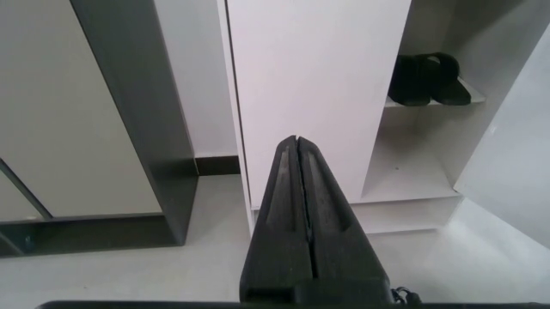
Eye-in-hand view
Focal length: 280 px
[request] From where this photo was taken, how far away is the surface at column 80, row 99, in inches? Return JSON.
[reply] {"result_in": 17.3}
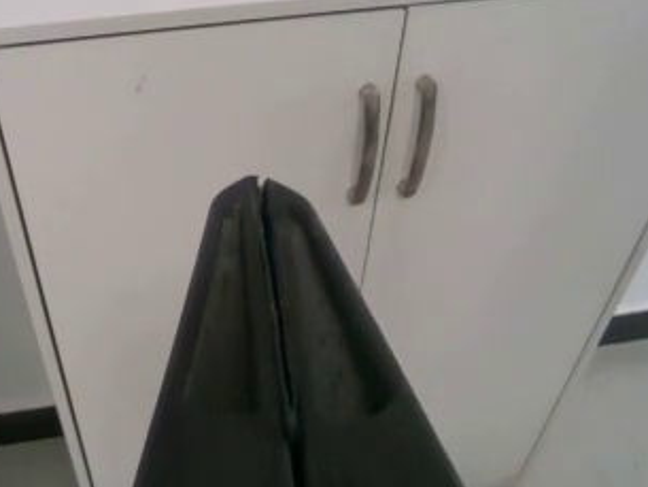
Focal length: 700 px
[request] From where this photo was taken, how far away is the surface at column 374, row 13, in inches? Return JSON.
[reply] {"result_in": 16.4}
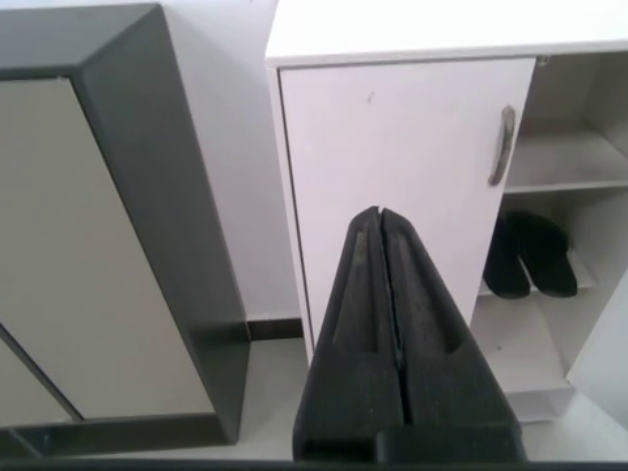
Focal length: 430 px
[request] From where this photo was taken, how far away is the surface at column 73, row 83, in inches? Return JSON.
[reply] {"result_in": 16.1}
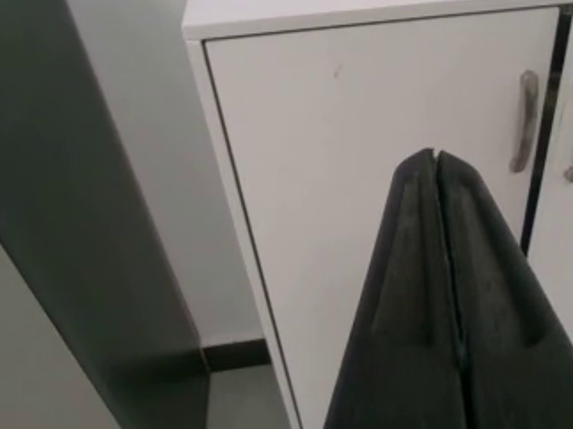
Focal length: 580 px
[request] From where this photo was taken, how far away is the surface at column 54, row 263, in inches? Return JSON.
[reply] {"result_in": 22.5}
